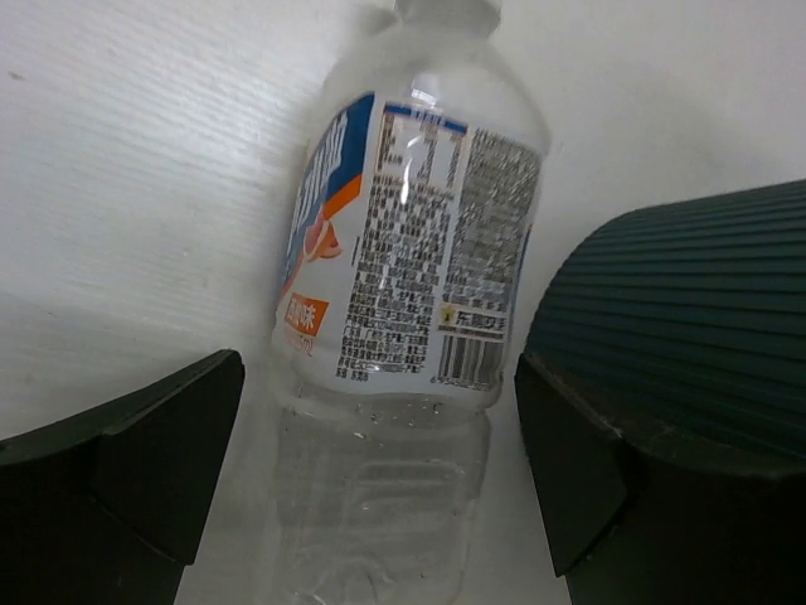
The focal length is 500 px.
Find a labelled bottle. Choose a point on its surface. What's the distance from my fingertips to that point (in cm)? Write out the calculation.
Where the fingertips would meet: pixel (375, 363), depth ~ 14.9 cm
Labelled bottle: pixel (421, 185), depth ~ 12.0 cm
Forward = object depth - fingertip depth = 12.0 - 14.9 = -2.9 cm
Right of the fingertips ~ 1.2 cm
Down from the fingertips ~ -4.6 cm
Straight-line distance = sqrt(forward**2 + right**2 + down**2) = sqrt((-2.9)**2 + 1.2**2 + (-4.6)**2) = 5.6 cm
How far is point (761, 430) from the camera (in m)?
0.117
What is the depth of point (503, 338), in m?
0.137
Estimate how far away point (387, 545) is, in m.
0.138
